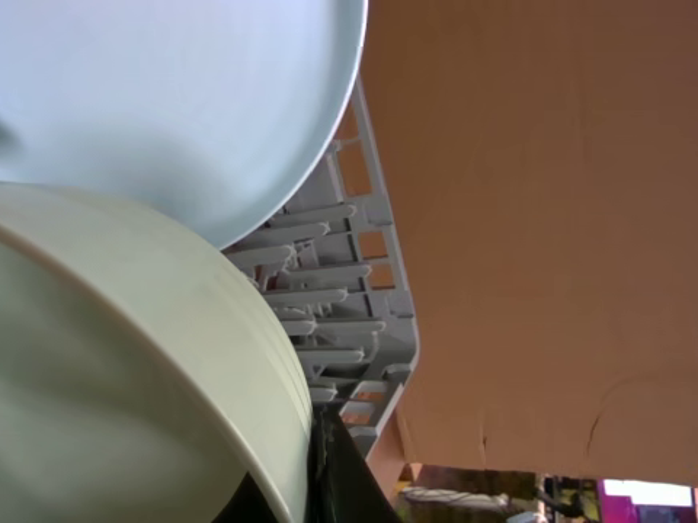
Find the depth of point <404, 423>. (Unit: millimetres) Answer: 658
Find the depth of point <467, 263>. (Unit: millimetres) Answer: 552
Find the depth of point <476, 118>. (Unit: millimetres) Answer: 496
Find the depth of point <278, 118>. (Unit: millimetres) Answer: 181
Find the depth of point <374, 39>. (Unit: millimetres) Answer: 499
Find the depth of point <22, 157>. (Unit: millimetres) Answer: 188
